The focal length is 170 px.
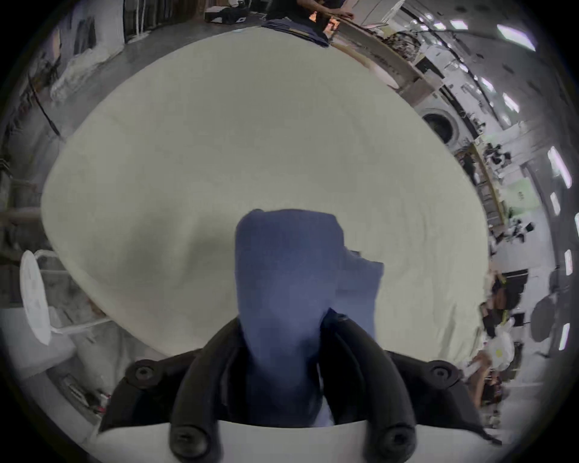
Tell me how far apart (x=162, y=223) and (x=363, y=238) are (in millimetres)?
293

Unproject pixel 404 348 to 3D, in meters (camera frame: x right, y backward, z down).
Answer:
(0.249, -0.263, 0.254)

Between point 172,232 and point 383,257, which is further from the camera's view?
point 383,257

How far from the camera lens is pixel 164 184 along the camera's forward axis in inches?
7.11

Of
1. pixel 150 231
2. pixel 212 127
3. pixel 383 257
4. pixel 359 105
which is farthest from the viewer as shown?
pixel 359 105

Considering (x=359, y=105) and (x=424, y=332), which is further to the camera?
(x=359, y=105)

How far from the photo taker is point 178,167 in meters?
0.189

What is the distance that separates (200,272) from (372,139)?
0.430 metres

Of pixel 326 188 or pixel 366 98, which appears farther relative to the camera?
pixel 366 98

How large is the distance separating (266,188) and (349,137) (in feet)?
0.728

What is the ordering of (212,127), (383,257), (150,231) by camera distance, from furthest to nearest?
(383,257) → (212,127) → (150,231)

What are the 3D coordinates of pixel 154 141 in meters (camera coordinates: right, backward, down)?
(-0.200, -0.178, -0.134)

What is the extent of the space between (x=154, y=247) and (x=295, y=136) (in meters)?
0.266

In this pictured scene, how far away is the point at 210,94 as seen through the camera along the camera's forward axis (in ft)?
0.721

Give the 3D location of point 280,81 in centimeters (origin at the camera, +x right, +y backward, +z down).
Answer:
(-2.1, -27.9, -32.5)

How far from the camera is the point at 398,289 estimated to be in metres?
0.275

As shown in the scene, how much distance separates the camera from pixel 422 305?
0.299 m

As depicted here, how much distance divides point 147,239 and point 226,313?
0.445ft

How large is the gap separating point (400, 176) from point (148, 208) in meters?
0.489

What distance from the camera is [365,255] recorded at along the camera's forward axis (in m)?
0.258

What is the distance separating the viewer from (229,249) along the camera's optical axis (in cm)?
19.9

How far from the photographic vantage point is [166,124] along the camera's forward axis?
187mm

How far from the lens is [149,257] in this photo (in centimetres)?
16.4
